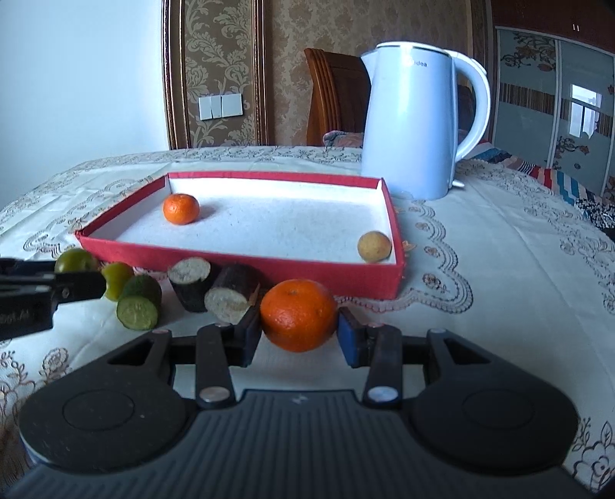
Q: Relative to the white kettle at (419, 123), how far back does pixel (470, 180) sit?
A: Roughly 13 centimetres.
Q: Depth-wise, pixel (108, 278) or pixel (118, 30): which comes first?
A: Pixel (108, 278) is closer.
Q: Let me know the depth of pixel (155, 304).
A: About 18 centimetres from the camera.
